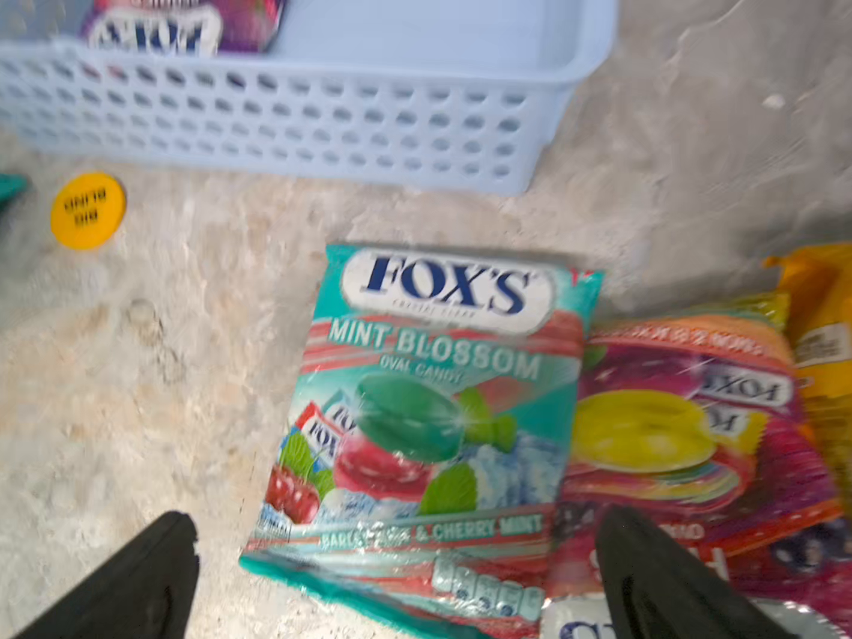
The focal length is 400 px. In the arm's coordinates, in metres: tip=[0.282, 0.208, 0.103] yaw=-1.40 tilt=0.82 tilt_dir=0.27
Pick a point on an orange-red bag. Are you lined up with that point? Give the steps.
Orange-red bag: at (680, 423)
Where the gripper would land if it went straight down: (407, 556)
Offset right in the image ≈ 0.111 m
Offset up in the image ≈ 0.049 m
Image right, in the arm's axes = (cos(yaw), sin(yaw)) = (cos(-1.40), sin(-1.40)) = (0.170, -0.985)
Image up, in the arm's axes = (-sin(yaw), cos(yaw)) = (0.985, 0.170)
Move = offset right × image right + offset up × image up = 0.111 × (0.170, -0.985) + 0.049 × (0.985, 0.170) = (0.067, -0.101) m
Goal = tip + move = (0.282, 0.208) + (0.067, -0.101) = (0.349, 0.107) m
Length of the move = √(0.067² + (-0.101)²) = 0.121 m
Lined up (within 0.02 m)? 0.121 ≥ 0.02, so no
